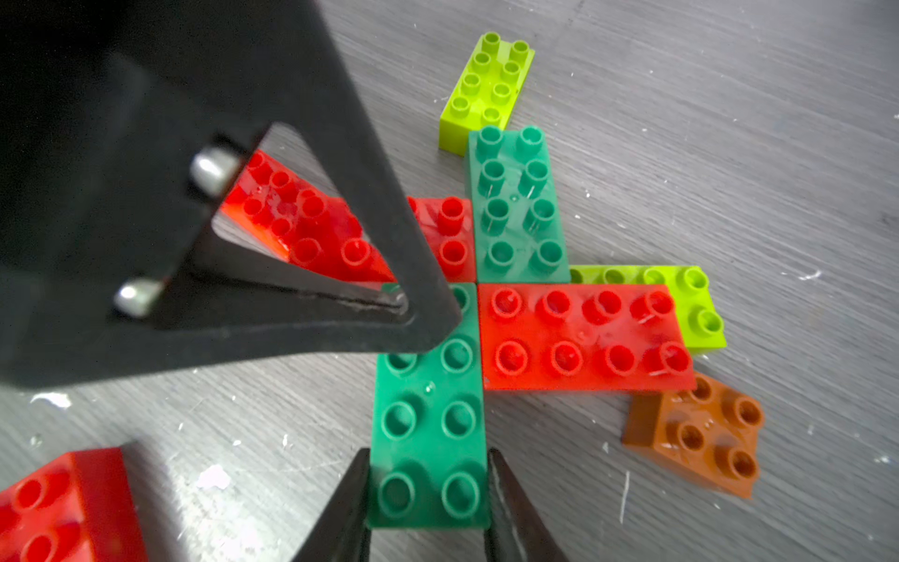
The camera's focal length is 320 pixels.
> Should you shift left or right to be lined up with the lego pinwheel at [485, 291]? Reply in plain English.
Aligning the TCP with the lego pinwheel at [485, 291] requires a shift to the right.
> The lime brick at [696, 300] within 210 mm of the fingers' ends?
yep
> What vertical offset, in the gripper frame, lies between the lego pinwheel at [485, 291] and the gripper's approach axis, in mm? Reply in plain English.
Looking through the wrist camera, the vertical separation between the gripper's forward line and the lego pinwheel at [485, 291] is 41 mm up.
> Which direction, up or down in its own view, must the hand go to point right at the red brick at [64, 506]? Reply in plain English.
Pointing the TCP at the red brick at [64, 506] means moving it in the image down.
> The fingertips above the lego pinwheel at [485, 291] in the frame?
Nope.
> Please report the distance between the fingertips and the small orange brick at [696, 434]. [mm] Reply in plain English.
Distance from the claw tips to the small orange brick at [696, 434] is estimated at 87 mm.
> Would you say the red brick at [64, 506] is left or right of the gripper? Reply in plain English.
Relative to the end effector, the red brick at [64, 506] falls on the left.
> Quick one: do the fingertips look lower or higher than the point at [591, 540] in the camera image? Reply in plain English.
In the camera image, the fingertips appear higher than the point at [591, 540].
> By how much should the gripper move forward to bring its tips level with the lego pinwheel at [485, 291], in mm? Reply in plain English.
The approach-axis offset between the TCP and the lego pinwheel at [485, 291] is 27 mm.
